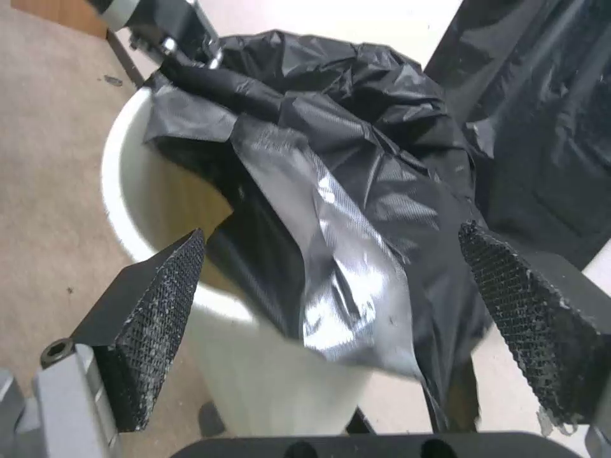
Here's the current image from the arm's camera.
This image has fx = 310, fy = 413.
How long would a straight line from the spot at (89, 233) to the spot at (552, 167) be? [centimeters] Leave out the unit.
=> 82.3
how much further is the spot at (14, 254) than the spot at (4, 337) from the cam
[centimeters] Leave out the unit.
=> 8.7
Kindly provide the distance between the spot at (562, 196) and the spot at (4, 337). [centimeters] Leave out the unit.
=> 79.6
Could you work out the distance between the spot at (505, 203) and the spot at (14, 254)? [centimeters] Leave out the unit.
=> 80.2
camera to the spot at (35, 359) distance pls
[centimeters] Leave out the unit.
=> 46.0
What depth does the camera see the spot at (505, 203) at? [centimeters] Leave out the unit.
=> 39.9
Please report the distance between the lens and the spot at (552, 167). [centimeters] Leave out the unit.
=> 37.5
